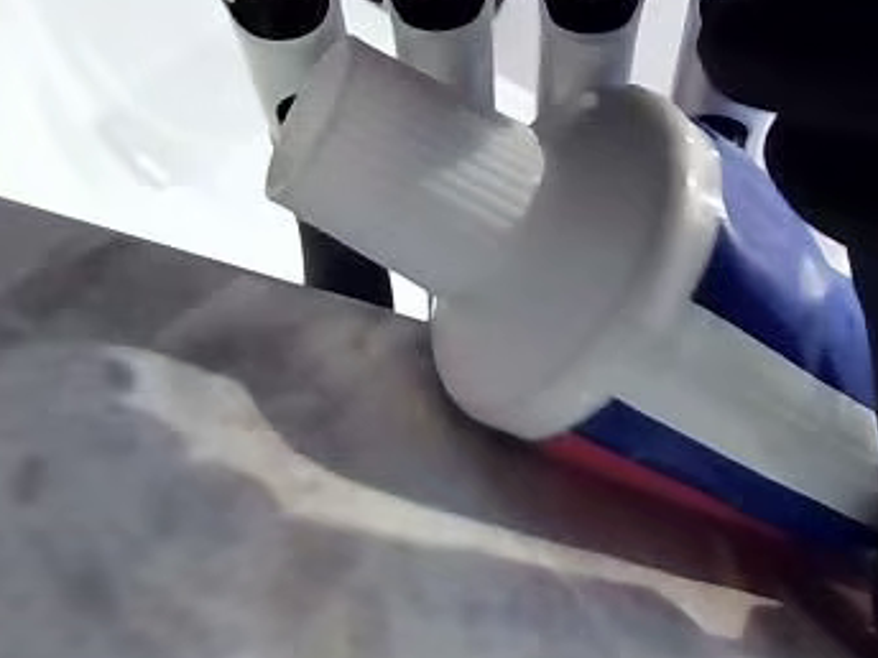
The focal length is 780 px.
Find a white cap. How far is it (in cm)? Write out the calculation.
Position in the image: (419, 179)
Edges: (288, 112), (511, 225)
Size in pixels = √((511 − 288)² + (225 − 112)²) = 250 px
Real size ≈ 2.6 cm
Depth = focal length × real size ÷ size in pixels = 780 × 2.6 ÷ 250 = 8.1 cm
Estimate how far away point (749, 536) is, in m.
0.094
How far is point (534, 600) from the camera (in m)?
0.074
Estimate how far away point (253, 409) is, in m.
0.076
